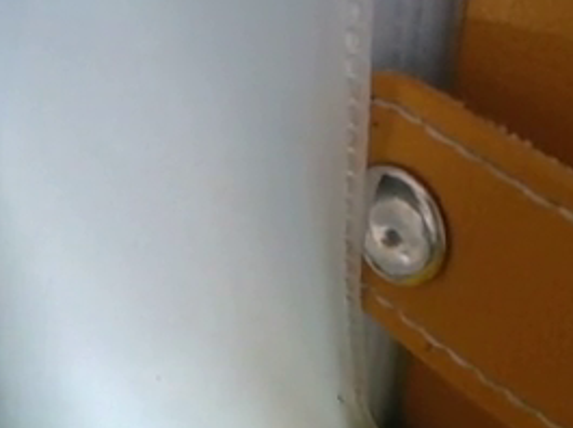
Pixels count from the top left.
The range from the camera to point (156, 3) is 2.9 inches.
Point (20, 372) appears at a camera distance of 4.1 inches.
In this image, the depth of point (35, 111) is roughly 3.3 inches.
The estimated depth of point (487, 228) from the camera is 2.4 inches.
The picture puts point (349, 297) at a depth of 3.0 inches.
The real-world distance between point (487, 228) and point (349, 297) is approximately 0.7 inches.
